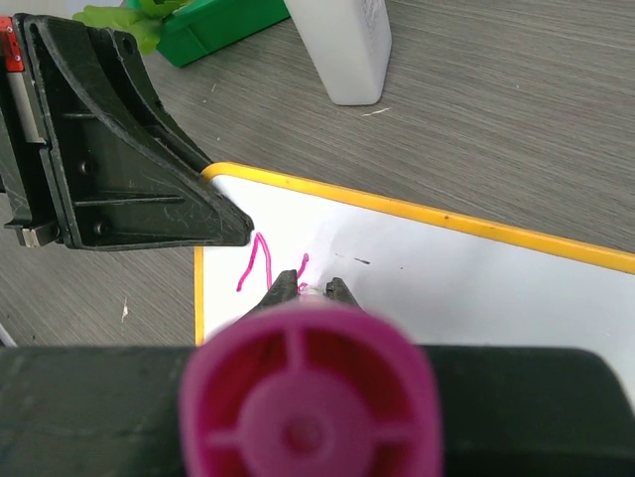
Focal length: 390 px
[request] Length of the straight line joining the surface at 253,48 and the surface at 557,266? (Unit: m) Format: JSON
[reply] {"value_m": 0.384}
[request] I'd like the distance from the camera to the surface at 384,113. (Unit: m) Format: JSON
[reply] {"value_m": 0.336}
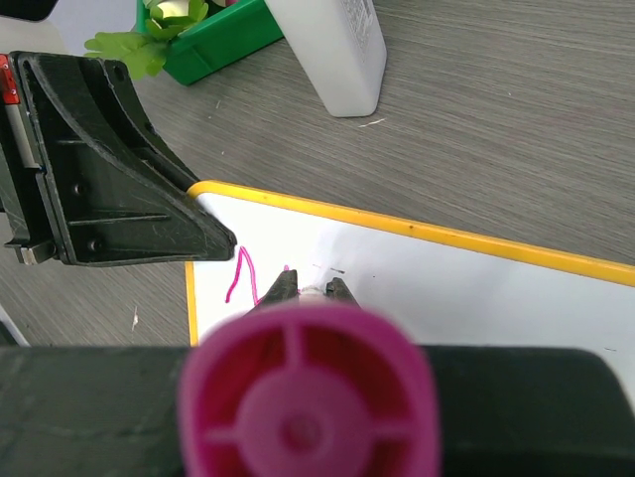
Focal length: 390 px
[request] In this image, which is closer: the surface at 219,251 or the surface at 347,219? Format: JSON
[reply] {"value": "surface at 347,219"}
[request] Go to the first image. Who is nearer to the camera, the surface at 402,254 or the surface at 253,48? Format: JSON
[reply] {"value": "surface at 402,254"}
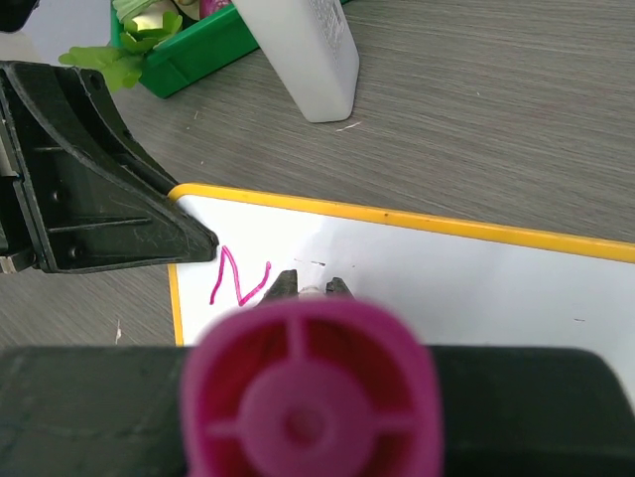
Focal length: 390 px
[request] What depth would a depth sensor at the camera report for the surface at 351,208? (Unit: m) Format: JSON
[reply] {"value_m": 0.164}
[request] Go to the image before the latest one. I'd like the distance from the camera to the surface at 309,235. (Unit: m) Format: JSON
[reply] {"value_m": 0.178}
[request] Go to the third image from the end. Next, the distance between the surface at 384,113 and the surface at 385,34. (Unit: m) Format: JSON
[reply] {"value_m": 0.064}
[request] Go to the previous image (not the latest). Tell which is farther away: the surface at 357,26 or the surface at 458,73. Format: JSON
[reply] {"value": "surface at 458,73"}
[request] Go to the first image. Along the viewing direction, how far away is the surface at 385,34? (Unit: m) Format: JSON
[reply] {"value_m": 0.326}
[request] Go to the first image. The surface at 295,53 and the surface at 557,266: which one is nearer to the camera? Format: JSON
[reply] {"value": "surface at 557,266"}
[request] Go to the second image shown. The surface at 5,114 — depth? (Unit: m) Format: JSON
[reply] {"value_m": 0.171}
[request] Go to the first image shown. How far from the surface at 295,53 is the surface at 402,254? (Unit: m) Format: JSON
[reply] {"value_m": 0.309}
